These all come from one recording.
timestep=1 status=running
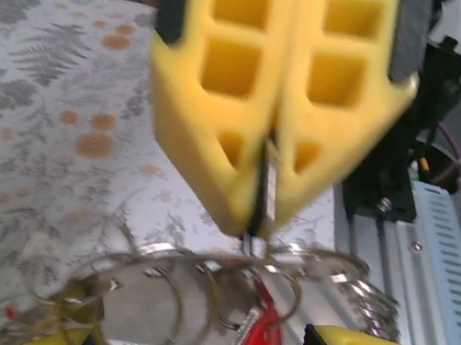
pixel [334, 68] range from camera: 8 centimetres
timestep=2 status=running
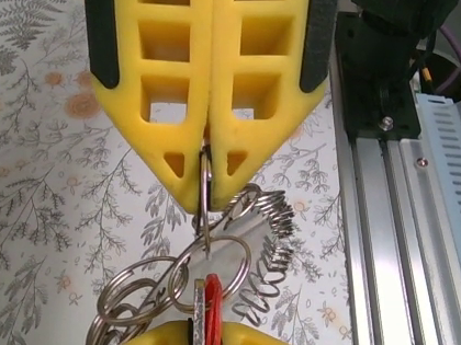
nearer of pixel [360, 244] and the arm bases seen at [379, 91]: pixel [360, 244]
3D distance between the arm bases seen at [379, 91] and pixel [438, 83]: 9 centimetres
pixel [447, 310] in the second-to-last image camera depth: 37 centimetres
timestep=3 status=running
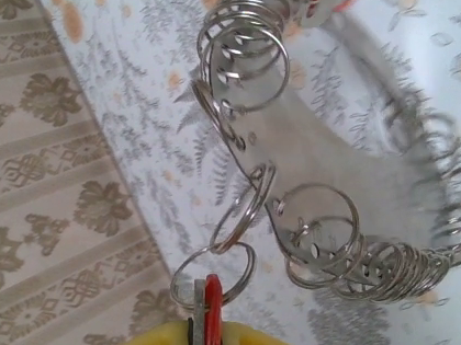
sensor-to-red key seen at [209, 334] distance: 7 centimetres
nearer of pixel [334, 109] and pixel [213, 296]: pixel [213, 296]
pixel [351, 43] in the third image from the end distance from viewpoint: 8 centimetres
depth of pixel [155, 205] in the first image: 40 centimetres
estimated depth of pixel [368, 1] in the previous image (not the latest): 40 centimetres
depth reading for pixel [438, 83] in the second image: 49 centimetres
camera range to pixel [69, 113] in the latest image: 50 centimetres
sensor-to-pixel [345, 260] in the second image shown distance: 35 centimetres
